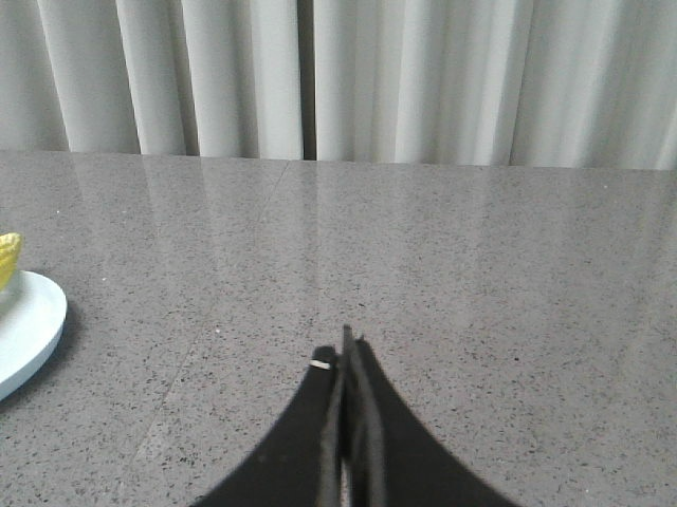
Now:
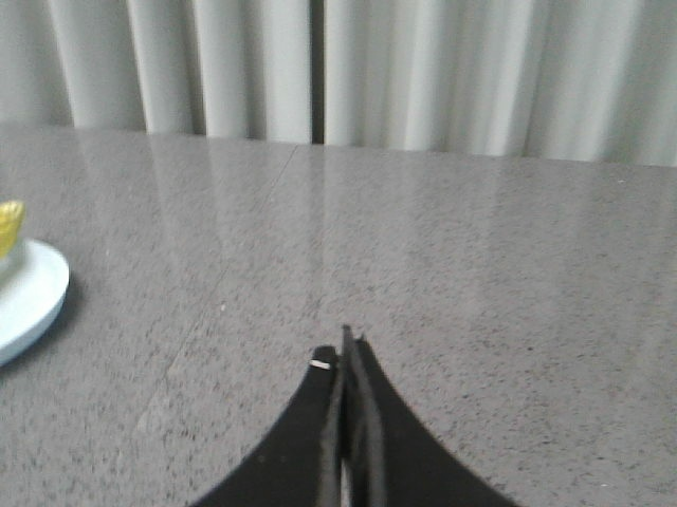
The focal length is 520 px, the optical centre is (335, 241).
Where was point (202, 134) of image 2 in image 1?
[195, 154]
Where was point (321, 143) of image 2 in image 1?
[312, 158]
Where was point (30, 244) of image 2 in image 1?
[27, 274]
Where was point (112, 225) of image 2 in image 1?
[108, 251]
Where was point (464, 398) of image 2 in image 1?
[453, 411]
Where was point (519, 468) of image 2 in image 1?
[506, 478]
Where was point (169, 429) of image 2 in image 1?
[168, 456]
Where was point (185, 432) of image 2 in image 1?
[184, 458]
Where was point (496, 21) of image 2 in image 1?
[477, 34]
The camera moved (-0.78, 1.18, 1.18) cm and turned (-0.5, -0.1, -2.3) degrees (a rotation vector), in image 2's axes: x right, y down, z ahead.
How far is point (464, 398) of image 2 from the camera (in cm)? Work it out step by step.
Same point in image 1: (453, 411)
Lens distortion: small
Without the rotation = (453, 411) rotated by (0.5, 0.1, 2.3) degrees = (447, 411)
Disparity in x = 447 - 464 = -17 px
Pixels from centre = 447 - 335 = 112 px
Depth = (focal length * move right - pixels from centre * move ahead) / disparity = (520 * (-0.78) - 112 * 1.18) / (-17) = (-405.6 - 132.16) / (-17) = -537.76 / (-17) = 31.6 cm
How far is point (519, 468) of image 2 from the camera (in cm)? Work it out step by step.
Same point in image 1: (506, 478)
Lens distortion: small
Without the rotation = (506, 478) rotated by (0.5, 0.1, 2.3) degrees = (497, 479)
Disparity in x = 497 - 519 = -22 px
Pixels from centre = 497 - 335 = 162 px
Depth = (focal length * move right - pixels from centre * move ahead) / disparity = (520 * (-0.78) - 162 * 1.18) / (-22) = (-405.6 - 191.16) / (-22) = -596.76 / (-22) = 27.1 cm
